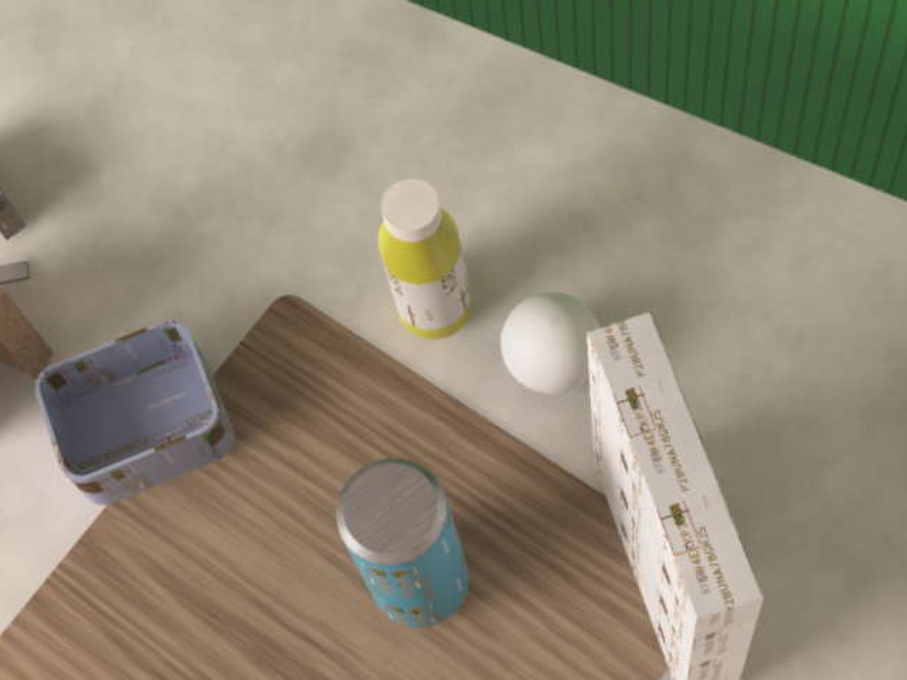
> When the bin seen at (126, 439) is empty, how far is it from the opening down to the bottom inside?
4.2 centimeters.
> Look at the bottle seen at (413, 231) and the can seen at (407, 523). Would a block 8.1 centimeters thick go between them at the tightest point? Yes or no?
Yes.
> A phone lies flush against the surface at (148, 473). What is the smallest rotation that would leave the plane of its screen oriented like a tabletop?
90°.
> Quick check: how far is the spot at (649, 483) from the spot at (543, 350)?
19.1 centimeters.
